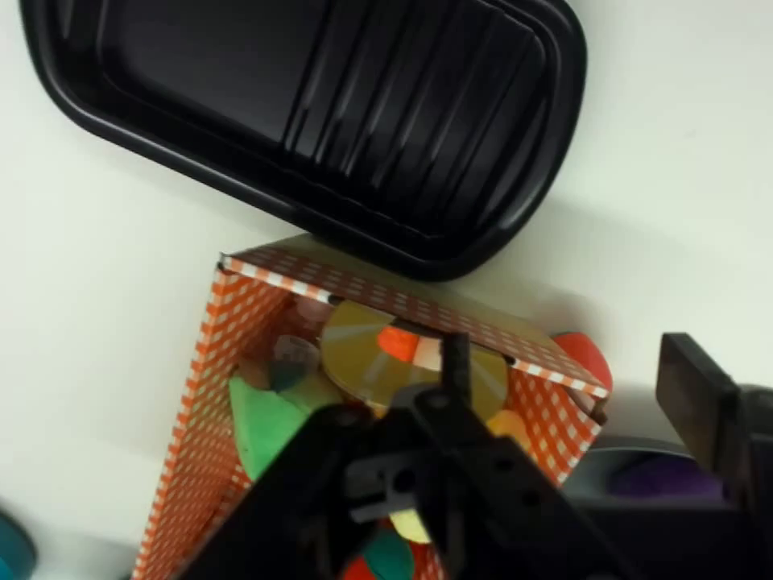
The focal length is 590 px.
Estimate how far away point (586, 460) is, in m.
0.389
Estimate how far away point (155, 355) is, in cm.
38.4
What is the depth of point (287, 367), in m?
0.292
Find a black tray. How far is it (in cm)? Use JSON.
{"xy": [370, 113], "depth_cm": 30.8}
